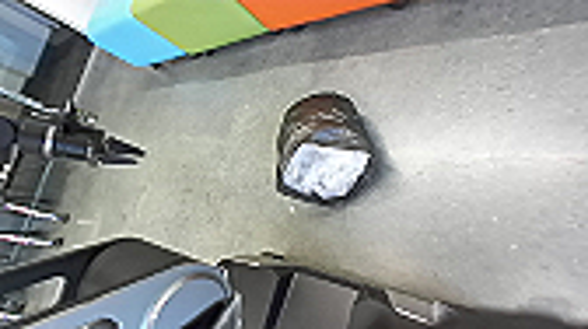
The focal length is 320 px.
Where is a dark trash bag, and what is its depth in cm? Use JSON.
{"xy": [327, 145], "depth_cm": 82.9}
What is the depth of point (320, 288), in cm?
71.3
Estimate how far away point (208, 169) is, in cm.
143.6
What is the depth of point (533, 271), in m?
0.676
